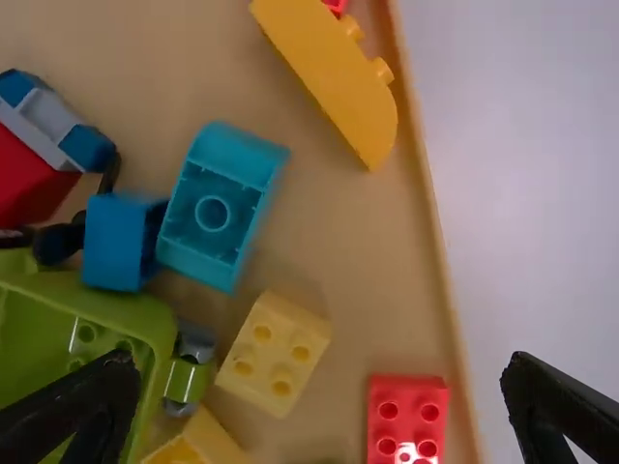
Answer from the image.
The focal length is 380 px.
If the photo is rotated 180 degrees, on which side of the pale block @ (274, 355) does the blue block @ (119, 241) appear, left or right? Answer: Right.
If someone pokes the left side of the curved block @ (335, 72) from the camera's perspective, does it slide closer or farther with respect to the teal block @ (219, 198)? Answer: Farther.
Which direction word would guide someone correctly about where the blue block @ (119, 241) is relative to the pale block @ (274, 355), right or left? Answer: Left.
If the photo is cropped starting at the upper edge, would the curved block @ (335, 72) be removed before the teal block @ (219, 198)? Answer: Yes.
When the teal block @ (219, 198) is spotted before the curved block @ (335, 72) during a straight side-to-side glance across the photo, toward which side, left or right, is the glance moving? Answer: Right.
